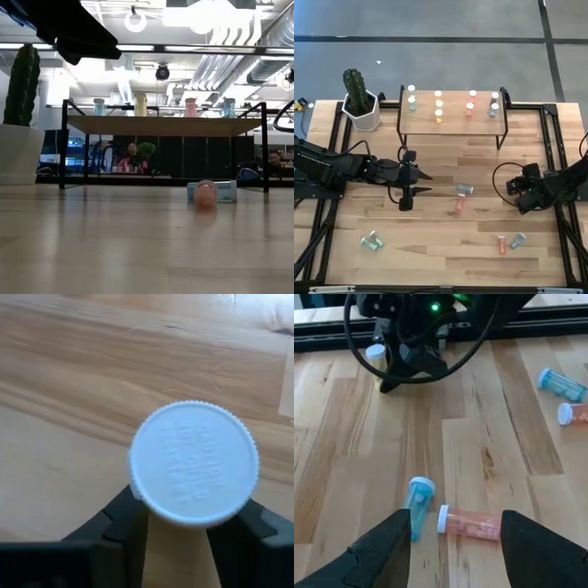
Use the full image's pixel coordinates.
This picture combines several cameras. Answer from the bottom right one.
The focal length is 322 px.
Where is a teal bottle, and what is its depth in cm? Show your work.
Position in the image: (422, 499)
Edge pixels: (403, 506), (427, 511)
Apparent size = √((427 − 403)² + (511 − 506)²) = 25 px
Real size ≈ 2.5 cm
Depth = focal length × real size ÷ apparent size = 322 × 2.5 ÷ 25 = 32.2 cm
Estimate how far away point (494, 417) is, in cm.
41.8
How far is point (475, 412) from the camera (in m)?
0.43
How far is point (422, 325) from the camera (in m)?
0.39
